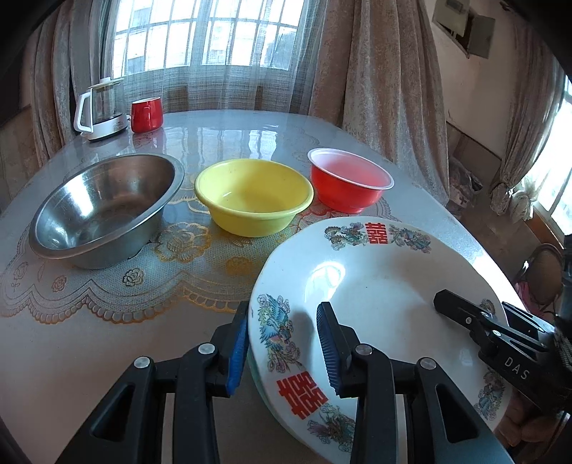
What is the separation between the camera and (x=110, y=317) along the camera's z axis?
125 millimetres

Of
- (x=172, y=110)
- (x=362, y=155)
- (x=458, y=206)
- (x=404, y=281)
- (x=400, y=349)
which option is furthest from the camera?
(x=458, y=206)

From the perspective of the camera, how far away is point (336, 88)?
2.575 ft

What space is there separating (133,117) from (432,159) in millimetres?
1452

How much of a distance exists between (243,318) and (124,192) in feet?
0.721

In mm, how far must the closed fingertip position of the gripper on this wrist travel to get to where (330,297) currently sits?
43

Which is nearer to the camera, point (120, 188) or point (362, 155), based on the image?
point (120, 188)

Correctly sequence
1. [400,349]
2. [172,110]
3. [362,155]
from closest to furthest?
[400,349] → [362,155] → [172,110]

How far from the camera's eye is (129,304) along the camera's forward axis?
0.138 metres

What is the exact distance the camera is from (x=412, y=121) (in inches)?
33.93

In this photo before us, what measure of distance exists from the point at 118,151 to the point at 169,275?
15.16 inches

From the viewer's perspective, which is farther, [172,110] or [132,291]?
[172,110]

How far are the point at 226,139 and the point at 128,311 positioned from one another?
0.405 metres

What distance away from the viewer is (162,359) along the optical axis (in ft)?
0.386

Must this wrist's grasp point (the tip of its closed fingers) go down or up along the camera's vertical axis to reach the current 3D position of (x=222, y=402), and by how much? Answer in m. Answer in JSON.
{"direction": "down", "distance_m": 0.060}

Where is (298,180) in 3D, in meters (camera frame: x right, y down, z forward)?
(0.015, -0.075, 0.232)

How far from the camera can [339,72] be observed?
0.726 metres

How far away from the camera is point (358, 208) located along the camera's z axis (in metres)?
0.263

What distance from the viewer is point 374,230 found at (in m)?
0.179

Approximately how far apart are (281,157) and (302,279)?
30.1 cm

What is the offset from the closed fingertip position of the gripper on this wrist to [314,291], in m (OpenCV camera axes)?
(0.021, -0.006, 0.018)

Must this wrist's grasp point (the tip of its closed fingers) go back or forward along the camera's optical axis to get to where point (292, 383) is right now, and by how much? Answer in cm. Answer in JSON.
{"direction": "back", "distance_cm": 4.4}

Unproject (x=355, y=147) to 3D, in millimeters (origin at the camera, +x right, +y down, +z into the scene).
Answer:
(194, -281, 535)

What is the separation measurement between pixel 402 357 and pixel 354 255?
9.0 centimetres

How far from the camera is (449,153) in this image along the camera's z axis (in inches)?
59.33

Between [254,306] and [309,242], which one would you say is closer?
[254,306]

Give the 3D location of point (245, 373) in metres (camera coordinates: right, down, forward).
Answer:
(-0.025, 0.081, 0.125)
